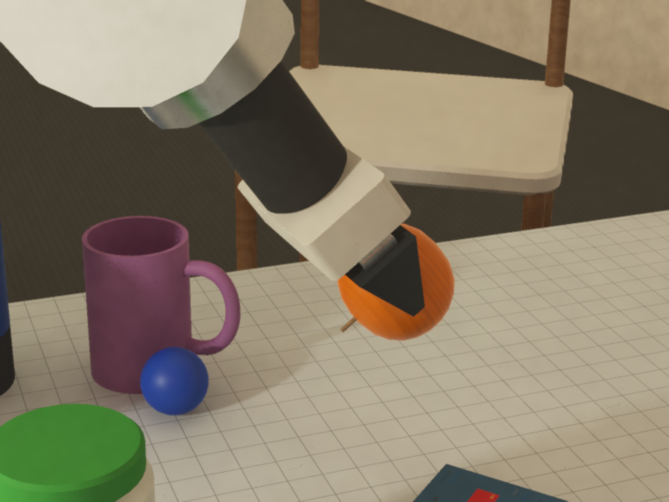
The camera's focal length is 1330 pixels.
Operator: Tell me: the spot at (104, 454) or the spot at (497, 166), which is nearer the camera? Reply in plain English.
Robot: Between the spot at (104, 454) and the spot at (497, 166), the one more in the foreground is the spot at (104, 454).
Operator: Which is nearer to the camera, would you say: the ball at pixel (174, 381) or the spot at (202, 287)? Reply in plain English.
Robot: Looking at the ball at pixel (174, 381) and the spot at (202, 287), what sits nearer the lens is the ball at pixel (174, 381).
Operator: For this image, is the mug at pixel (145, 297) less than 140 cm away from the camera?
Robot: Yes
Operator: Does the spot at (421, 304) lie beyond 30 cm of the camera?
Robot: Yes
Operator: Find the distance between the spot at (3, 163) and the camera. (Unit: centimetres) Reply in plain English.
Robot: As far as I can tell, the spot at (3, 163) is 297.8 cm from the camera.
